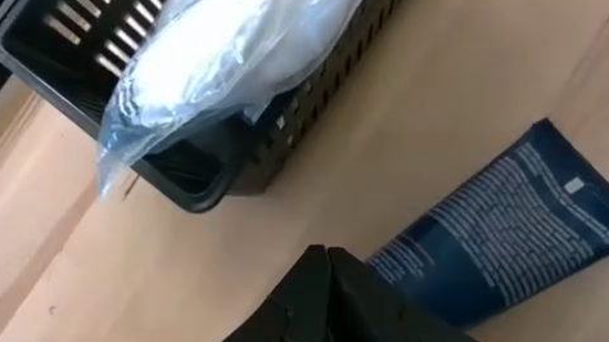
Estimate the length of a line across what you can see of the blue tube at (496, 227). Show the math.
Physical size ≈ 3.8 cm
Edges: (462, 185), (545, 287)
Apparent size = √((545 − 462)² + (287 − 185)²) = 132 px
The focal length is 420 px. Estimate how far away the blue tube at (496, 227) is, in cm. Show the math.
Depth = focal length × physical size / apparent size = 420 × 3.8 / 132 = 12.1 cm
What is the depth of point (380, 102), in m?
0.161
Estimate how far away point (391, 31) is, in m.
0.167
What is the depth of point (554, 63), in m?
0.145
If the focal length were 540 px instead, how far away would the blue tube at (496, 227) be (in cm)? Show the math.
Depth = focal length × physical size / apparent size = 540 × 3.8 / 132 = 15.5 cm
